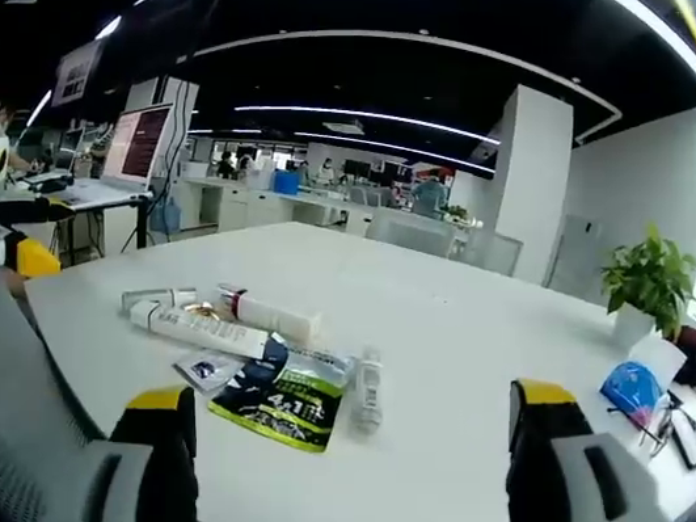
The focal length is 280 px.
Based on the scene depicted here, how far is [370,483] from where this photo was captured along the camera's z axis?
0.547 feet

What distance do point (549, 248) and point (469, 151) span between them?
319.4 centimetres

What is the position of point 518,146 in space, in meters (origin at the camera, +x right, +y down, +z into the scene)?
(1.610, -1.094, 2.095)

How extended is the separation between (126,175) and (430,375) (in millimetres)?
838

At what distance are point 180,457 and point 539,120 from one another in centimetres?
302.3

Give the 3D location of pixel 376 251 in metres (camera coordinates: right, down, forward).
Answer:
(0.106, -0.036, 1.012)

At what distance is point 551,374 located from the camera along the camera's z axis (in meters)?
0.346

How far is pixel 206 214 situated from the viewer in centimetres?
362.9

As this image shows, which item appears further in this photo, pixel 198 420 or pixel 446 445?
pixel 446 445

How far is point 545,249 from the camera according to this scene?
2219 millimetres

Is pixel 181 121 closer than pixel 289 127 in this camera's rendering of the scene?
Yes

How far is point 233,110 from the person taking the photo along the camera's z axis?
497.8 centimetres

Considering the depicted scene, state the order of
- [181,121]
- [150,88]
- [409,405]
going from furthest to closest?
[181,121] > [150,88] > [409,405]

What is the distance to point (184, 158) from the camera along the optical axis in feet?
10.578

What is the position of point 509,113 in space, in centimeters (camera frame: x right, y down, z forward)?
(168.3, -155.5, 223.4)

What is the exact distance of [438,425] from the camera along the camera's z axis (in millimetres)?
241

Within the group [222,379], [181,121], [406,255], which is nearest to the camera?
[222,379]

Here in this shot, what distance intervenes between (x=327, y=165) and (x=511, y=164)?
3.732 meters

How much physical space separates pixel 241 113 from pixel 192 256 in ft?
18.844

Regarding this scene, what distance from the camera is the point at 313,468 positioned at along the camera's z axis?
0.571 feet

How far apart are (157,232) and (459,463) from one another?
3808mm

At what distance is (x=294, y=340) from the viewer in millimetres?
356
